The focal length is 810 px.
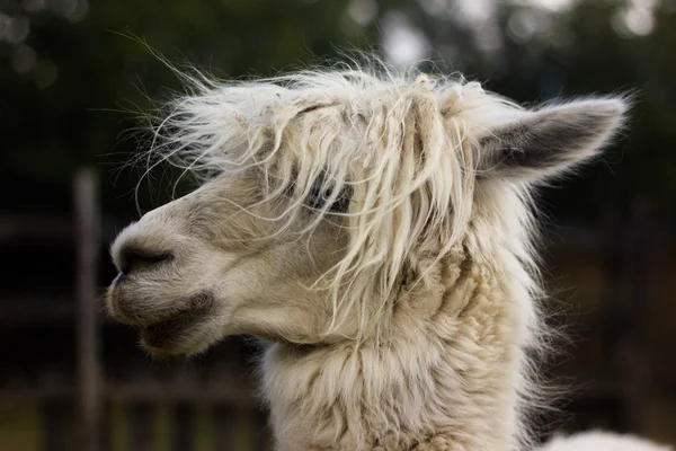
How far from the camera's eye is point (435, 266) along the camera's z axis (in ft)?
6.64

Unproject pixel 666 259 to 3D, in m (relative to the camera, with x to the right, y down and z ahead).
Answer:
(5.20, 0.54, 12.80)

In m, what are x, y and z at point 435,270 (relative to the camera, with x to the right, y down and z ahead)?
(0.24, 0.11, 2.02)

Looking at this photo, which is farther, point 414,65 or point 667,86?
point 667,86

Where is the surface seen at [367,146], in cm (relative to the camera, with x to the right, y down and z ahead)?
(8, -20, 208)

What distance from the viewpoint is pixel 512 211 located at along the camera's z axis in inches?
86.1

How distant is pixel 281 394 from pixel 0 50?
39.5 feet

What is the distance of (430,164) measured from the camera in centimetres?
205

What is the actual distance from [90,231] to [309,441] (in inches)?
179

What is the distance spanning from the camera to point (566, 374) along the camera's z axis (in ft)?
24.0

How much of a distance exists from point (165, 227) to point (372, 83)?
2.44ft

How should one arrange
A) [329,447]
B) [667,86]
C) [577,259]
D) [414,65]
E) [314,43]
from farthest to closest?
[667,86] → [314,43] → [577,259] → [414,65] → [329,447]

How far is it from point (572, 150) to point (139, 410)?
506cm

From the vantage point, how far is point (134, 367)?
9273mm

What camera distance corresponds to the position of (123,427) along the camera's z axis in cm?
700

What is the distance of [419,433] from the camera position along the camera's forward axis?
192 centimetres

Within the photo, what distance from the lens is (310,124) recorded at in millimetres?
2102

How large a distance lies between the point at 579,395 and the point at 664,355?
6.67 metres

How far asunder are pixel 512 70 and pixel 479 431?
652 inches

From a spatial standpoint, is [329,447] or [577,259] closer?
[329,447]

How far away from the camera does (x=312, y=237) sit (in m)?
2.09

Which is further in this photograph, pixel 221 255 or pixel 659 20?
pixel 659 20

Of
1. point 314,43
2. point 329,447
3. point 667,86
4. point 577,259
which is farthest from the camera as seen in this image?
point 667,86
